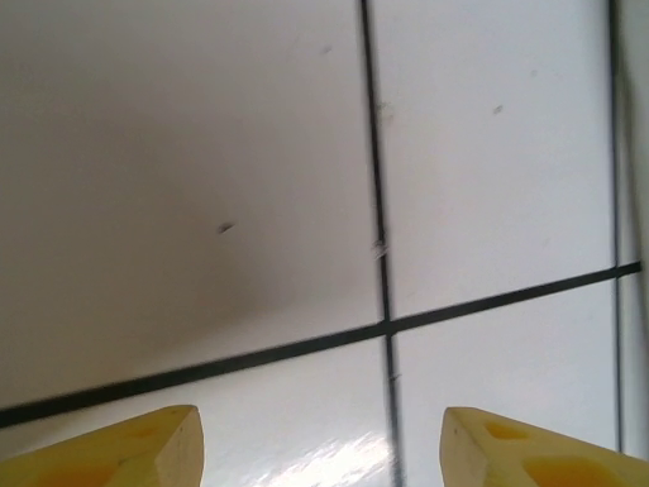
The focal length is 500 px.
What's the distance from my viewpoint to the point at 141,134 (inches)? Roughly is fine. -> The camera is 4 inches from the point at 141,134.
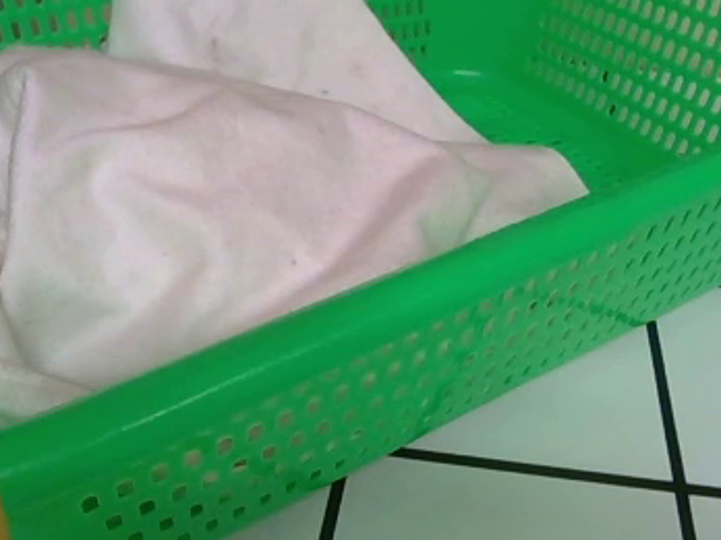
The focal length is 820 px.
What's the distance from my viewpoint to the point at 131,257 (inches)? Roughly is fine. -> The camera is 8 inches from the point at 131,257.
